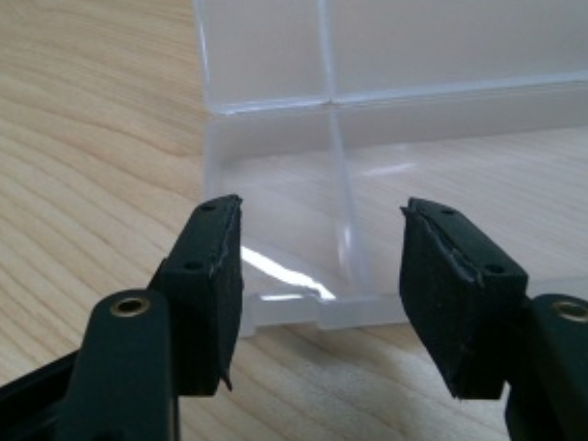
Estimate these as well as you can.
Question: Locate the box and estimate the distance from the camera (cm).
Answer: (x=471, y=179), 15.7cm

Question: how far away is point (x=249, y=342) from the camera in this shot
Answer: Somewhere near 12.1cm.

